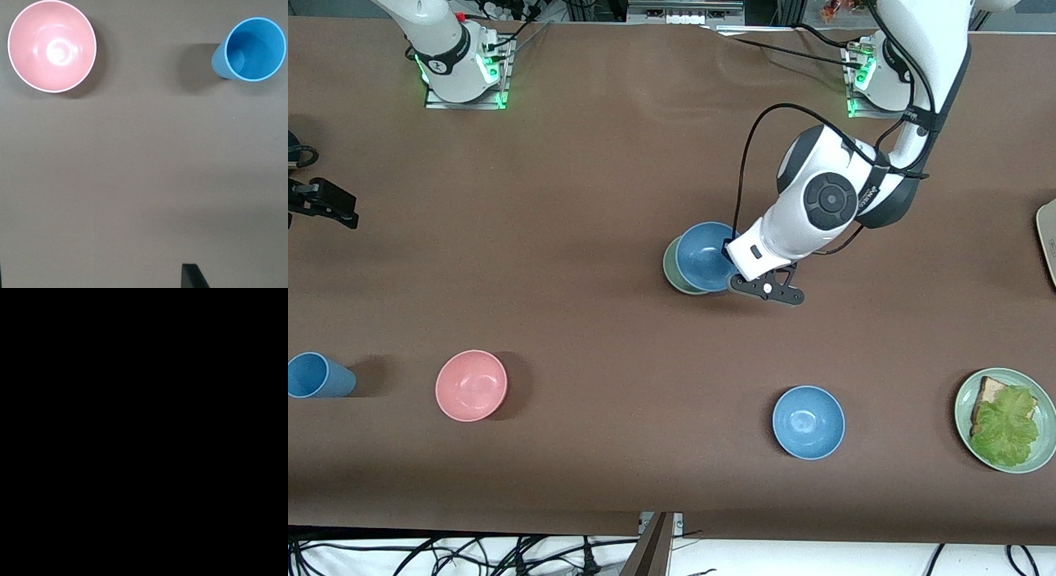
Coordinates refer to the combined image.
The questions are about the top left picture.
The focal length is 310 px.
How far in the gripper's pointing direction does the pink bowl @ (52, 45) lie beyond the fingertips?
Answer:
That'd be 37.3cm.
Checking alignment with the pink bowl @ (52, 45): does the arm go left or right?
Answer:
Easy: left.
